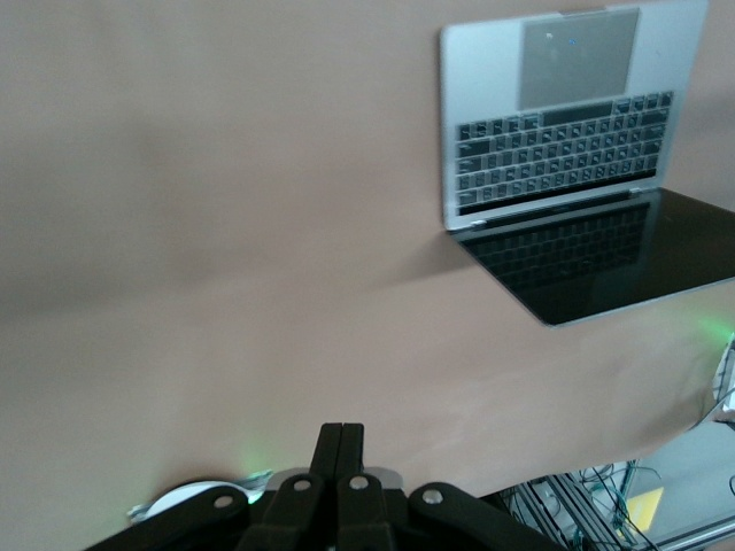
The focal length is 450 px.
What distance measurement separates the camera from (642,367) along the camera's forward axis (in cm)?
75.1

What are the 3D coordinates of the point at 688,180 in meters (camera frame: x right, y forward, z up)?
(0.417, 0.580, 0.131)

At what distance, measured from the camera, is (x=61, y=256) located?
41.1 cm

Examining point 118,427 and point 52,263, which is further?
point 118,427

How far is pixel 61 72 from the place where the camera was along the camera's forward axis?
0.346 m

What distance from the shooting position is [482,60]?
434 millimetres

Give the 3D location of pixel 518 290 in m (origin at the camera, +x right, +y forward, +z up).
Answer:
(0.136, 0.409, -0.010)

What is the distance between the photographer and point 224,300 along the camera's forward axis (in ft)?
1.577

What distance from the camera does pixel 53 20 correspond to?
1.081 feet

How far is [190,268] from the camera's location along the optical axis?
1.483ft

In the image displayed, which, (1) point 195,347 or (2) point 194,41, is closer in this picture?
(2) point 194,41

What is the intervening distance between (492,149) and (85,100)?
1.260 ft

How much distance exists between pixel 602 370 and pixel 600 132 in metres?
0.400

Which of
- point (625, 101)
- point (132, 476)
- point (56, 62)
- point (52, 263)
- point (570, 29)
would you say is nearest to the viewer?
point (56, 62)

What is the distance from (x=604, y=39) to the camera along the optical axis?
45.7cm

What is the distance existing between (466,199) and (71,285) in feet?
1.367

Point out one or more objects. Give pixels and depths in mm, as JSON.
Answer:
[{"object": "laptop", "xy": [562, 127], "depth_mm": 492}]

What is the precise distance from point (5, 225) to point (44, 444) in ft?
0.892
